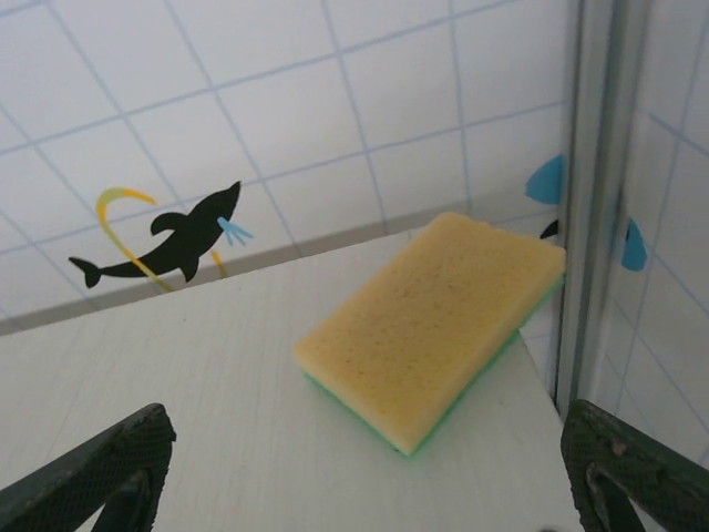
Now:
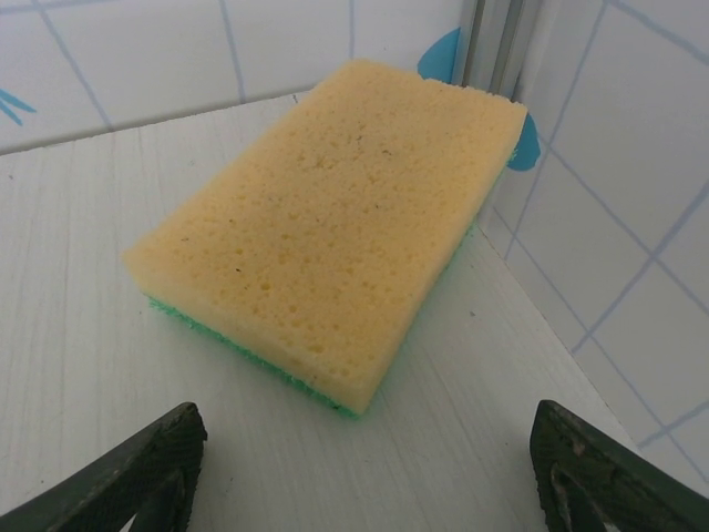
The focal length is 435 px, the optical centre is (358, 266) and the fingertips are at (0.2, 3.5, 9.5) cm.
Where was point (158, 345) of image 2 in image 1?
[306, 400]
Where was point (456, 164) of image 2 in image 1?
[496, 297]
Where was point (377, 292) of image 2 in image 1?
[423, 381]
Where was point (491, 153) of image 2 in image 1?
[524, 288]
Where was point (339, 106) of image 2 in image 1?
[427, 251]
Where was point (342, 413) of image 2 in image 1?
[400, 455]
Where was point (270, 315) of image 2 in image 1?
[361, 390]
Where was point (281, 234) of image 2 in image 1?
[375, 341]
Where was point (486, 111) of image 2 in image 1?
[530, 254]
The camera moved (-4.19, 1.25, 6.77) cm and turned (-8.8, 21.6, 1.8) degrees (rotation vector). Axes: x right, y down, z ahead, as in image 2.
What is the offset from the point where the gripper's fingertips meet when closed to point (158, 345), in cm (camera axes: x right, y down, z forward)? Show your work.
Same point in image 1: (306, 400)
Lens distortion: small
Without the rotation = (306, 400) rotated by (8.8, -21.6, -1.8) degrees = (132, 345)
Shift in x = 132 - 158 = -26 px
Pixels from centre = 132 - 358 = -226 px
Depth = (focal length * move right - pixels from centre * move ahead) / shift = (435 * (-4.19) - (-226) * 6.77) / (-26) = (-1822.65 - (-1530.02)) / (-26) = -292.63 / (-26) = 11.3 cm
Right of the camera = (x - centre x) * depth / focal length = (158 - 358) * 11.3 / 435 = -5.2 cm
Down from the camera = (y - centre y) * depth / focal length = (345 - 266) * 11.3 / 435 = 2.1 cm
From the fingertips = (right, down, depth) - fingertips = (-5.2, 2.1, 11.3) - (0.2, 3.5, 9.5) = (-5.4, -1.4, 1.8) cm
Would the fingertips close on that exact spot? no
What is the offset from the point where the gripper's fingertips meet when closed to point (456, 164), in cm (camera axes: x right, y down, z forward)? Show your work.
Same point in image 1: (496, 297)
Lens distortion: small
Without the rotation = (496, 297) rotated by (8.8, -21.6, -1.8) degrees = (327, 228)
Shift in x = 327 - 456 = -129 px
Pixels from centre = 327 - 358 = -31 px
Depth = (focal length * move right - pixels from centre * move ahead) / shift = (435 * (-4.19) - (-31) * 6.77) / (-129) = (-1822.65 - (-209.87)) / (-129) = -1612.78 / (-129) = 12.5 cm
Right of the camera = (x - centre x) * depth / focal length = (456 - 358) * 12.5 / 435 = 2.8 cm
Down from the camera = (y - centre y) * depth / focal length = (164 - 266) * 12.5 / 435 = -2.9 cm
From the fingertips = (right, down, depth) - fingertips = (2.8, -2.9, 12.5) - (0.2, 3.5, 9.5) = (2.6, -6.4, 3.0) cm
Would the fingertips close on that exact spot? no
